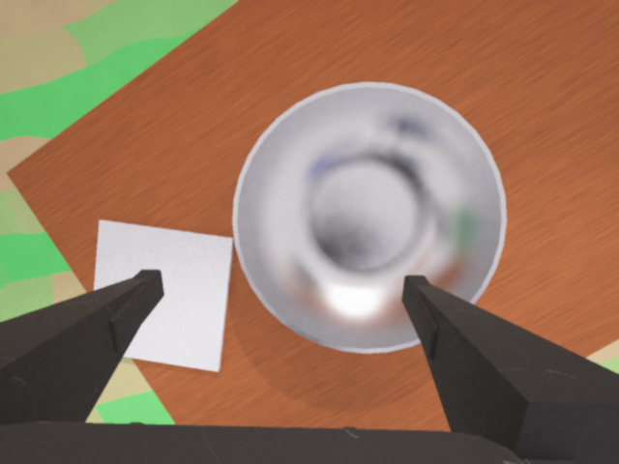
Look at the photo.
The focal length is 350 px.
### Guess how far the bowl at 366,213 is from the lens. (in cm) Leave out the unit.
25.6

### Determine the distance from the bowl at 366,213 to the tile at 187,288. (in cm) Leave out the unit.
14.8

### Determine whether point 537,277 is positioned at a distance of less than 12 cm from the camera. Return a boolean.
false

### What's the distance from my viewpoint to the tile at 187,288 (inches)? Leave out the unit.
10.6

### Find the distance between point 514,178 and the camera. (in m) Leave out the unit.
0.251

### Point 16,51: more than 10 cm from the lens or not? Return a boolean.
true

